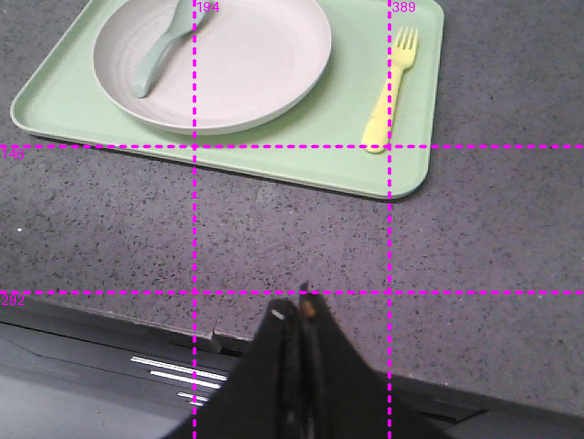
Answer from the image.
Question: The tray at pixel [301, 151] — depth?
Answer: Approximately 38.8 centimetres

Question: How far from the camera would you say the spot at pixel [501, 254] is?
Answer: Approximately 33.2 centimetres

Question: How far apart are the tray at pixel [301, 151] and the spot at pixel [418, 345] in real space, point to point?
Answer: Approximately 18.1 centimetres

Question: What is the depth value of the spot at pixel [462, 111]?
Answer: Approximately 40.8 centimetres

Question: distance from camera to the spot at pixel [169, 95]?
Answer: Approximately 42.3 centimetres

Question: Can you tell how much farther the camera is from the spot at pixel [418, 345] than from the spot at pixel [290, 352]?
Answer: Approximately 21.3 centimetres

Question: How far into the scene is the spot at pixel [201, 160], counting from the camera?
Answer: Approximately 37.5 centimetres

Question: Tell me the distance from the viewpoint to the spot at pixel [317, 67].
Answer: Approximately 43.0 centimetres

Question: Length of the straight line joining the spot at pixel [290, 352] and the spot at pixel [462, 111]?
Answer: Approximately 37.5 centimetres

